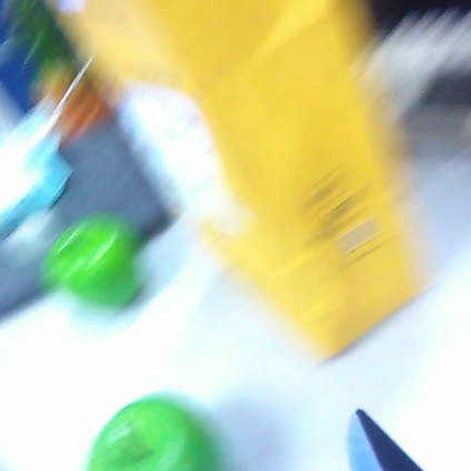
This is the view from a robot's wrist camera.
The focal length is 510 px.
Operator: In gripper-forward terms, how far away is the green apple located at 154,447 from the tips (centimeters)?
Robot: Around 10.6 centimeters.
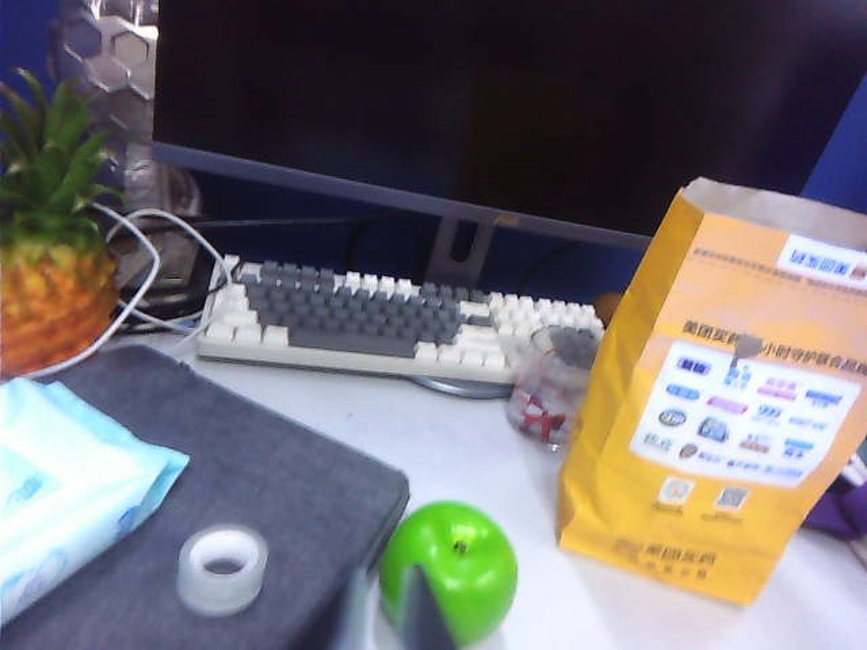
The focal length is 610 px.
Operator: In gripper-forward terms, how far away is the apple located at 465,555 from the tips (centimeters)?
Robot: Around 17.7 centimeters.
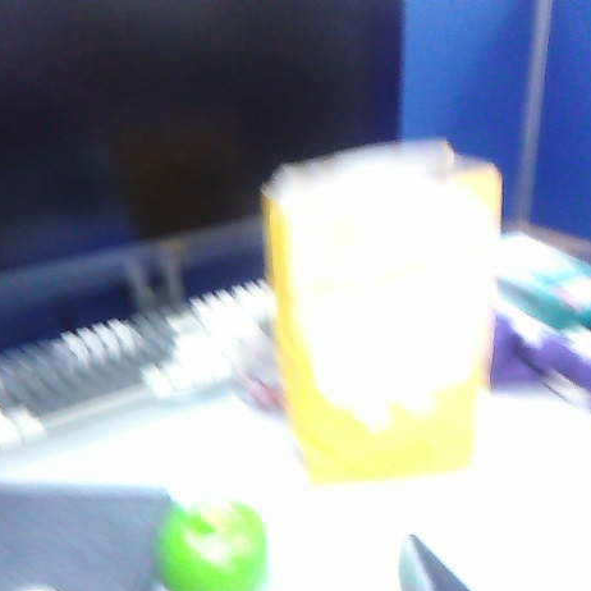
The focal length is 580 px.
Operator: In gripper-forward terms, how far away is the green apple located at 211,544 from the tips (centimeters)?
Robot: Around 20.0 centimeters.
